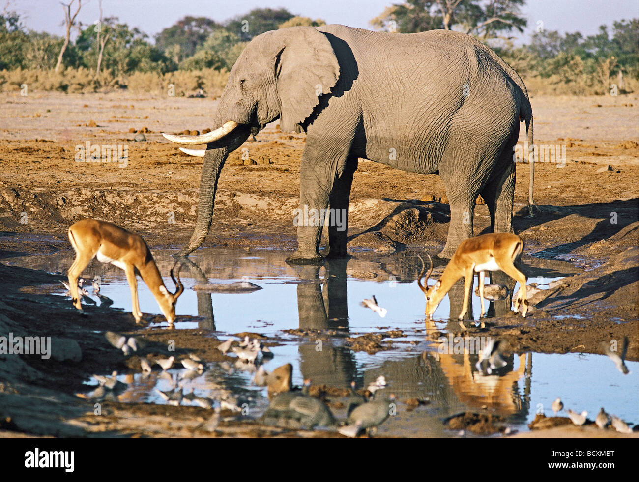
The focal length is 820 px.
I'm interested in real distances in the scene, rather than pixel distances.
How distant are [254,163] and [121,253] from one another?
978 centimetres

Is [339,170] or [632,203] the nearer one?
[339,170]

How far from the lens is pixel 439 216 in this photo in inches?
527

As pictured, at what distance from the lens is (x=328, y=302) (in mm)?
8922

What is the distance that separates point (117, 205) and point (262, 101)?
4.21 metres

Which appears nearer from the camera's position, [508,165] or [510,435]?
[510,435]

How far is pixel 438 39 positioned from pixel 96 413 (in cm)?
730

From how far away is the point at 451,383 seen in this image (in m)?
6.19

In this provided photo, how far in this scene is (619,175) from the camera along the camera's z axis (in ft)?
53.9

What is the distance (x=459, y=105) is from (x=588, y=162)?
8.60 metres

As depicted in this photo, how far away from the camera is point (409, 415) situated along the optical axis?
17.9 feet

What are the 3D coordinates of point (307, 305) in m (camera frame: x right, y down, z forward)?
(-0.12, 0.69, 8.71)

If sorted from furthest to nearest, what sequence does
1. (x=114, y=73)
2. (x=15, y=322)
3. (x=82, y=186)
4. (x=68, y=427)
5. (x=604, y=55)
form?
(x=604, y=55) → (x=114, y=73) → (x=82, y=186) → (x=15, y=322) → (x=68, y=427)

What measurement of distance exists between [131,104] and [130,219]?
17407 millimetres

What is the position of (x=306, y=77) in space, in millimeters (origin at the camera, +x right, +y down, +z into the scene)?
(-160, -2009, 10125)

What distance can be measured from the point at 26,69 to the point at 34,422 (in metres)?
35.3

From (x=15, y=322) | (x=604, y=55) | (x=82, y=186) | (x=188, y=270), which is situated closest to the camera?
(x=15, y=322)

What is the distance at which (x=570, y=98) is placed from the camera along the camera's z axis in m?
33.6

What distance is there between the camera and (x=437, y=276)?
1012 centimetres

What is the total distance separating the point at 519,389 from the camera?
19.9 ft

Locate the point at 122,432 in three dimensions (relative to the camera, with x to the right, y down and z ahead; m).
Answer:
(-1.17, 1.14, 4.88)

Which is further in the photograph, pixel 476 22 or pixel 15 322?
pixel 476 22

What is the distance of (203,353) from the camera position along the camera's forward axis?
6770mm
